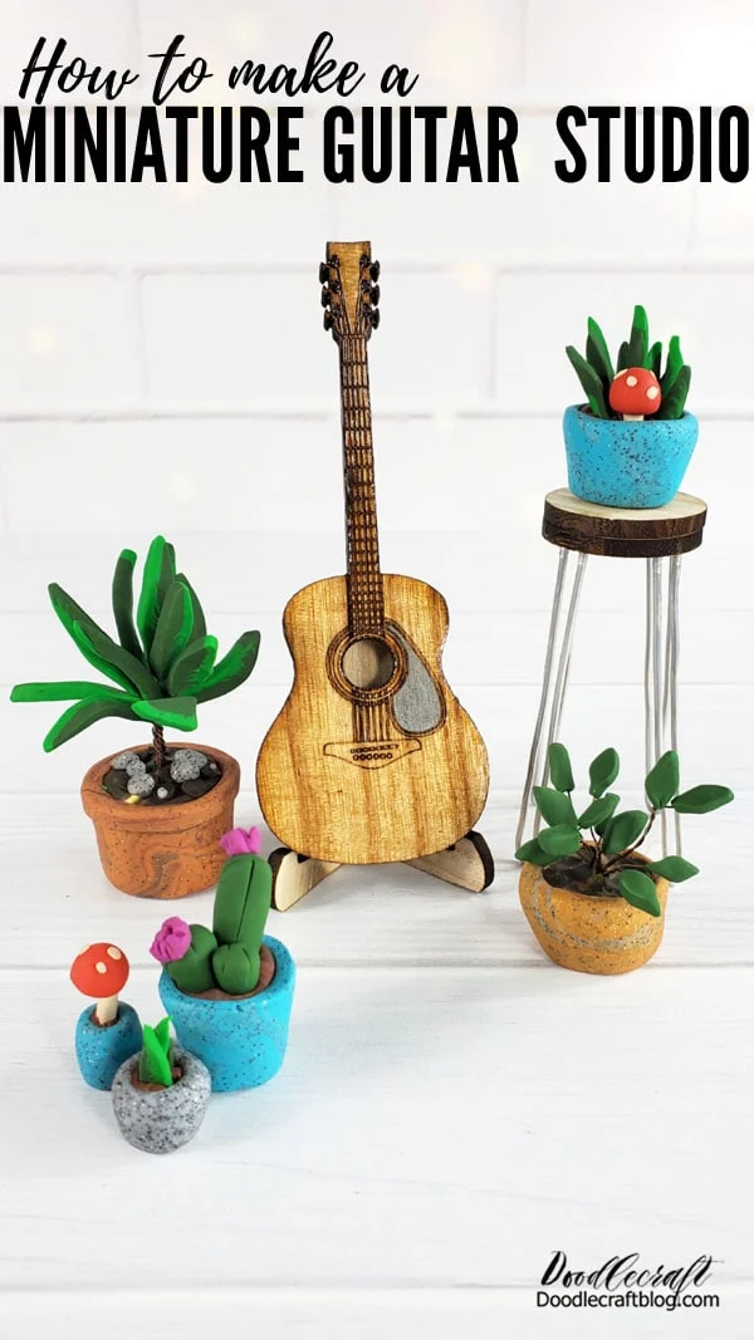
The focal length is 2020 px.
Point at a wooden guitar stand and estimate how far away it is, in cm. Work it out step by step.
Position in the image: (437, 864)
Opposite edges: (274, 878), (491, 862)
Apparent size = √((491 - 274)² + (878 - 862)²) = 218 px
True size ≈ 4.3 cm
Distance = focal length × true size / apparent size = 2020 × 4.3 / 218 = 39.8 cm
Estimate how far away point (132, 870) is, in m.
0.397
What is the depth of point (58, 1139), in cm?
33.6
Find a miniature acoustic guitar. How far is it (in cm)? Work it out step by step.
Position in the image: (370, 666)
Opposite edges: (348, 243), (375, 859)
Apparent size = √((375 - 348)² + (859 - 243)²) = 617 px
True size ≈ 11.9 cm
Distance = focal length × true size / apparent size = 2020 × 11.9 / 617 = 39.0 cm
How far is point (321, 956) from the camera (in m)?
0.382
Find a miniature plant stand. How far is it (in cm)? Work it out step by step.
Position in the image: (660, 632)
Opposite edges: (518, 845), (633, 511)
Apparent size = √((633 - 518)² + (845 - 511)²) = 353 px
True size ≈ 6.8 cm
Distance = focal length × true size / apparent size = 2020 × 6.8 / 353 = 38.9 cm
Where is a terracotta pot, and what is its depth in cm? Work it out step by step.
Position in the image: (162, 834)
Opposite edges: (97, 844), (233, 821)
Apparent size = √((233 - 97)² + (844 - 821)²) = 138 px
True size ≈ 2.7 cm
Distance = focal length × true size / apparent size = 2020 × 2.7 / 138 = 39.5 cm
